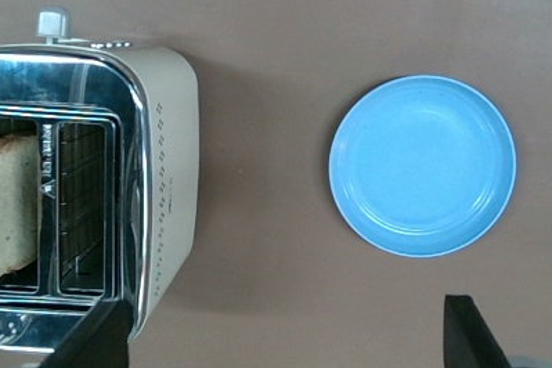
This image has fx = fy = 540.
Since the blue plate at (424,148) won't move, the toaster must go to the right in the image to meet it.
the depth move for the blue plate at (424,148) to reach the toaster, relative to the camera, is closer
